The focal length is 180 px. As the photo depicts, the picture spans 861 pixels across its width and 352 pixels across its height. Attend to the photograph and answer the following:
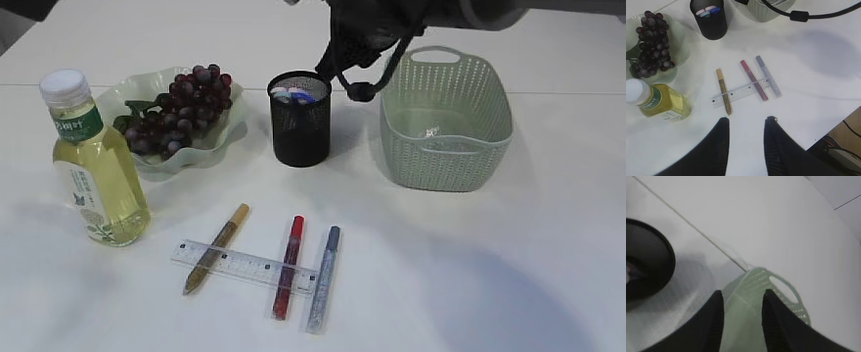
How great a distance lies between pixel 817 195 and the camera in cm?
68.7

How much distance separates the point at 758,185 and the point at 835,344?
1.575 ft

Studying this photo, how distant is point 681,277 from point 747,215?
216 mm

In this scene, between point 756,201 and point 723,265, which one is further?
point 756,201

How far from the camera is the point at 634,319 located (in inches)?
8.99

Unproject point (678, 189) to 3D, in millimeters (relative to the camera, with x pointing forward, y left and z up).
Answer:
(333, 121, 124)

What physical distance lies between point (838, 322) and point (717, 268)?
385 millimetres

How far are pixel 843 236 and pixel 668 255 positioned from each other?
2.267ft

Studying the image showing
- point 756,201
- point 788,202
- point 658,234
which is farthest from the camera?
point 788,202

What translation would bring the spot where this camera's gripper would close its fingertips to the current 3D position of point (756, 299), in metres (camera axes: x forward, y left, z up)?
(0.207, -0.023, -0.052)

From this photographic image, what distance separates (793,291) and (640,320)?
1.001 ft

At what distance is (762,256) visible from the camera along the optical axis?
15.85 inches

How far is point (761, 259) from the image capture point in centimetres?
39.6

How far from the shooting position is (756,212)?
1.456ft

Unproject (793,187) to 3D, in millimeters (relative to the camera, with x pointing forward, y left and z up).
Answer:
(597, -160, 231)

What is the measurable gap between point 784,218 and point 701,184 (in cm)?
24.7

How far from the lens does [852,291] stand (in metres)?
0.600

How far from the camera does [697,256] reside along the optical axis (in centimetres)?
30.9

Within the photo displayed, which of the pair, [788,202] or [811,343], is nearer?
[811,343]

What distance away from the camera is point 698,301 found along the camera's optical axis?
28.4 centimetres

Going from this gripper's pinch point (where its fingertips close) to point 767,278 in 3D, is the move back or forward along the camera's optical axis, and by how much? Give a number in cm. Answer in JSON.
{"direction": "forward", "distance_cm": 15.4}

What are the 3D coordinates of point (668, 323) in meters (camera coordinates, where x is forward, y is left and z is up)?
(0.249, 0.104, -0.091)

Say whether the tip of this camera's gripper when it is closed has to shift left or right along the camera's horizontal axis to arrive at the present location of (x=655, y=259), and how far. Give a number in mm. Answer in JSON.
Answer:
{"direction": "left", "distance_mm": 94}

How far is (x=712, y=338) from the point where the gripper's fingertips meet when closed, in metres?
0.044

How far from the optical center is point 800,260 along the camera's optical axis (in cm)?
48.6

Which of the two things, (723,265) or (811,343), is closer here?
(811,343)

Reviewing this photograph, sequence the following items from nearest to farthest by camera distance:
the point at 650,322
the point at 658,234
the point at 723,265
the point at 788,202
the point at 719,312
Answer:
the point at 719,312
the point at 658,234
the point at 650,322
the point at 723,265
the point at 788,202
